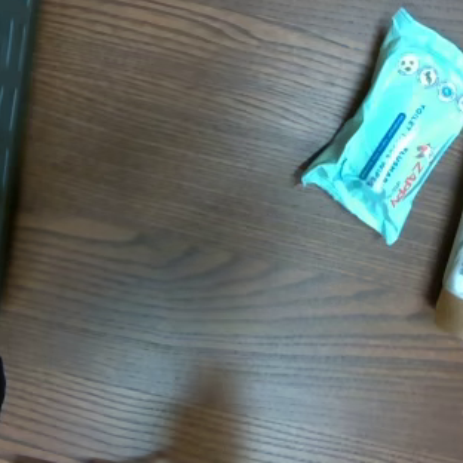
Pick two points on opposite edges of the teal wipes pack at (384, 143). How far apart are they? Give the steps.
Real span ≈ 12.4 cm
Endpoints: (344, 205), (452, 43)
Span in pixels = √((452 - 344)² + (205 - 43)²) = 195 px
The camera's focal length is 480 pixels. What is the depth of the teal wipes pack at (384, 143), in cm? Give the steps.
Distance from the camera = focal length × real span / span in pixels = 480 × 12.4 / 195 = 30.5 cm
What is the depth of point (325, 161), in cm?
31.5
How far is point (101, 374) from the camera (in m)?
0.366
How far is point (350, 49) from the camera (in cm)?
32.9
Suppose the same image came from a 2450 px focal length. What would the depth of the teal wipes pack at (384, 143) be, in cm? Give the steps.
Distance from the camera = focal length × real span / span in pixels = 2450 × 12.4 / 195 = 155.8 cm
